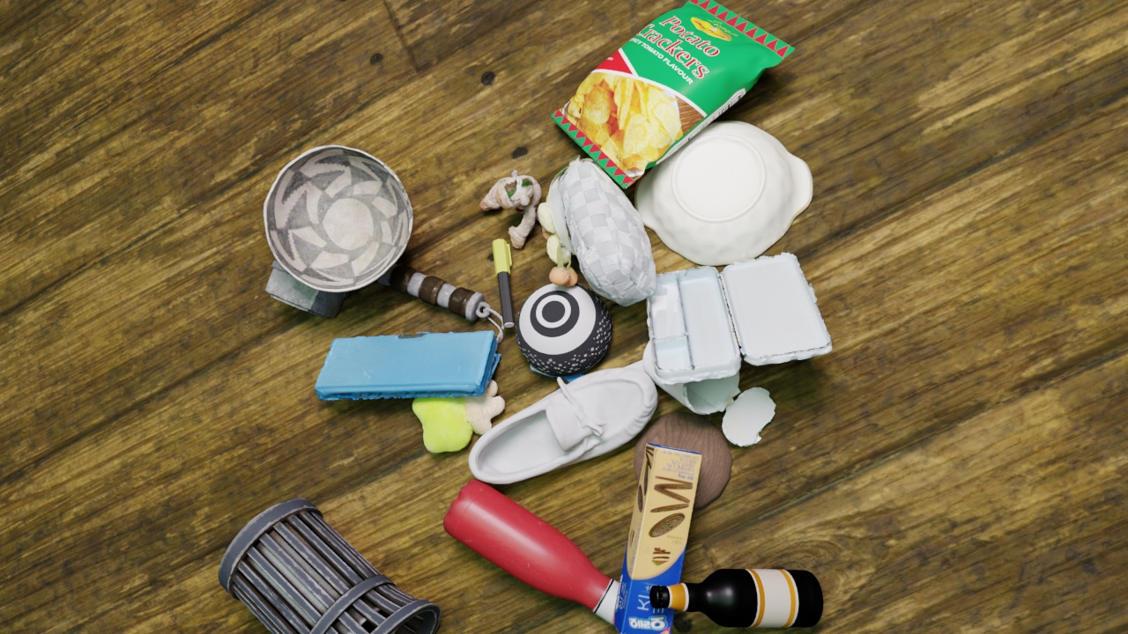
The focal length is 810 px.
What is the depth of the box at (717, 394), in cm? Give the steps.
Edges: (644, 352), (770, 422)
Physical span across the line of sight ≈ 16.9 cm
Apparent span = √((770 − 644)² + (422 − 352)²) = 144 px
Distance = focal length × physical span ÷ apparent span = 810 × 16.9 ÷ 144 = 95.1 cm
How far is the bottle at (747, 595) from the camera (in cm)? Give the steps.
Edges: (649, 598), (822, 598)
Physical span across the line of sight ≈ 18.3 cm
Apparent span = 822 − 649 = 173 px
Distance = focal length × physical span ÷ apparent span = 810 × 18.3 ÷ 173 = 85.7 cm
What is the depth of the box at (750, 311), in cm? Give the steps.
Edges: (649, 332), (817, 304)
Physical span across the line of sight ≈ 19.1 cm
Apparent span = √((817 − 649)² + (332 − 304)²) = 170 px
Distance = focal length × physical span ÷ apparent span = 810 × 19.1 ÷ 170 = 91.0 cm
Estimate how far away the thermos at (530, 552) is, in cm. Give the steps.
Edges: (453, 501), (615, 605)
Physical span across the line of sight ≈ 22.6 cm
Apparent span = √((615 − 453)² + (605 − 501)²) = 193 px
Distance = focal length × physical span ÷ apparent span = 810 × 22.6 ÷ 193 = 94.8 cm
